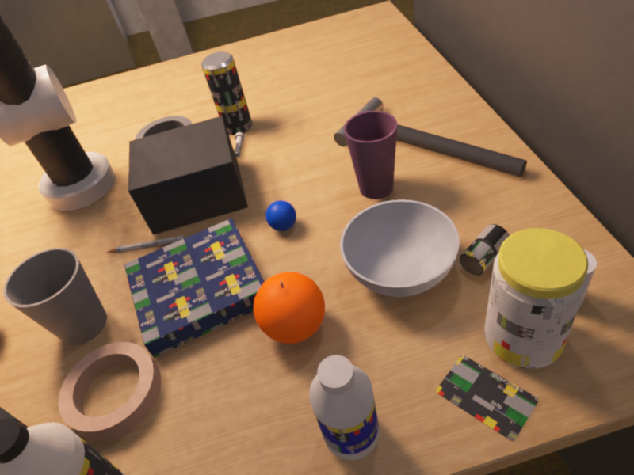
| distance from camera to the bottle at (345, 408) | 435mm |
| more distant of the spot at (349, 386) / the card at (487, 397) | the card at (487, 397) |
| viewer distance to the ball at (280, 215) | 698mm |
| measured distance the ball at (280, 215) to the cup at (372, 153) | 147mm |
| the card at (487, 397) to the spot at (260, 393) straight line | 238mm |
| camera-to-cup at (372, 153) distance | 673mm |
